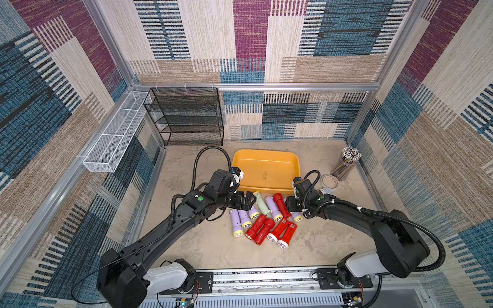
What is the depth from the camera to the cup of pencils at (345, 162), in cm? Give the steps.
Opposite edges: (335, 177), (355, 147)
True size ≈ 18.5 cm
Size in the image = √((355 - 335)² + (177 - 147)²) = 36 px
Focal length ≈ 190 px
Distance = focal length × true size / size in the image = 190 × 18.5 / 36 = 97.6 cm
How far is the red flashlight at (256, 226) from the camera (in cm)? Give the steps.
Opposite edges: (248, 238), (263, 214)
True size ≈ 12.3 cm
Size in the image = √((263 - 248)² + (238 - 214)²) = 28 px
Distance = focal length × true size / size in the image = 190 × 12.3 / 28 = 83.5 cm
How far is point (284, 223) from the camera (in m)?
0.86
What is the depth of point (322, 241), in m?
0.85
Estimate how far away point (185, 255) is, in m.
0.81
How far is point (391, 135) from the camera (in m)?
0.90
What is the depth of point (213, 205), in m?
0.56
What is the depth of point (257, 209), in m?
0.92
